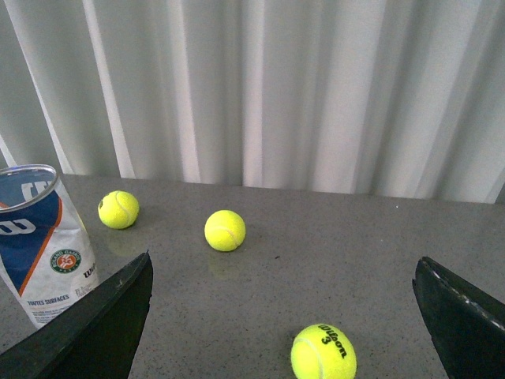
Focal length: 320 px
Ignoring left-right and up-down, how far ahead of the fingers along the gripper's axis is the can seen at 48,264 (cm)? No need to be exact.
15 cm

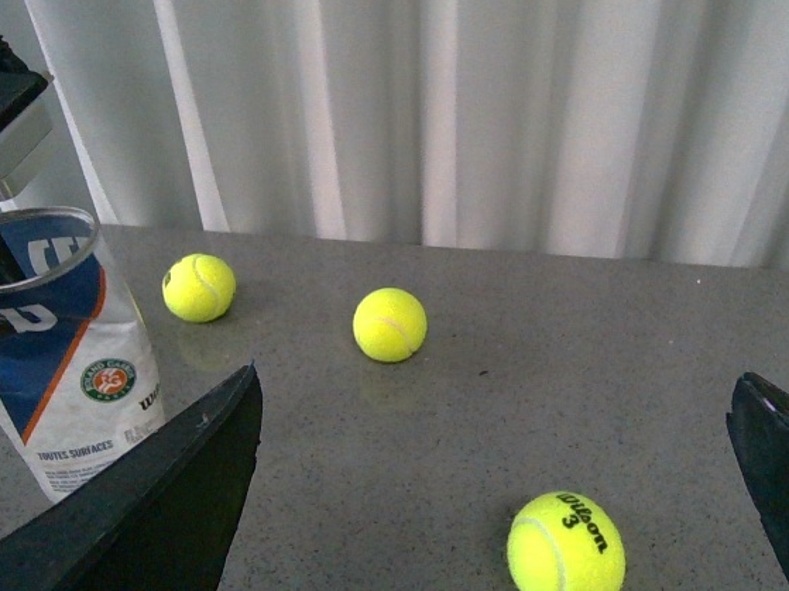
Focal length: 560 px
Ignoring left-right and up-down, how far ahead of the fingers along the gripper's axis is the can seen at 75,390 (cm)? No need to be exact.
14 cm

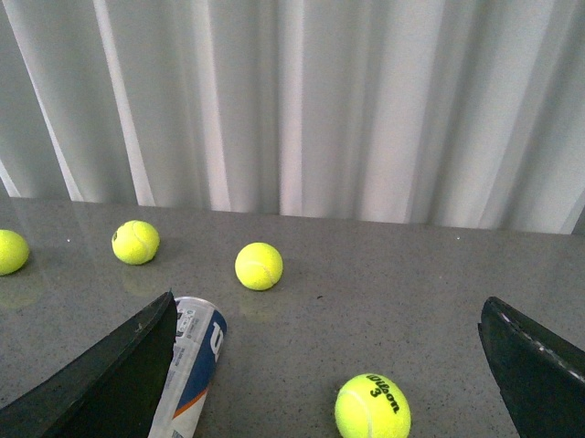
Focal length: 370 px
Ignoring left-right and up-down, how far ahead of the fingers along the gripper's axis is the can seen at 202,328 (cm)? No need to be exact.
20 cm

